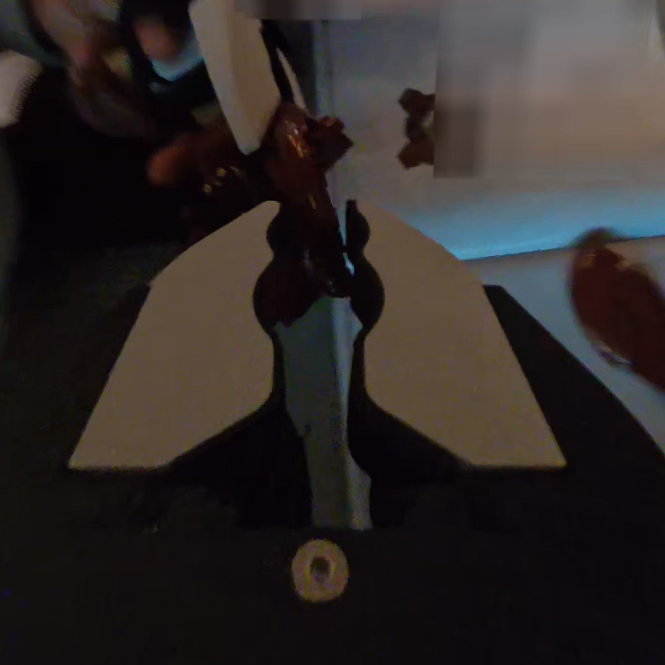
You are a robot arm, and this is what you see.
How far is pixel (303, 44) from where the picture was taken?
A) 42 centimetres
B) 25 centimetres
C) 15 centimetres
B)

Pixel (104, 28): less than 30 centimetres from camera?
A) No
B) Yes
B)

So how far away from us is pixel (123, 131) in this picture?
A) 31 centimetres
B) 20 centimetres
B)

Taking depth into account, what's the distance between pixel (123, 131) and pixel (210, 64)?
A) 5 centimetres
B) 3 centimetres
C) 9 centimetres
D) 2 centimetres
C)

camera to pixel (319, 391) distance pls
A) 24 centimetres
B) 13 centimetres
A)

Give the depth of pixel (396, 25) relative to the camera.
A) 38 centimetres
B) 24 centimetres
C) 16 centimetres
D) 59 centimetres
B)

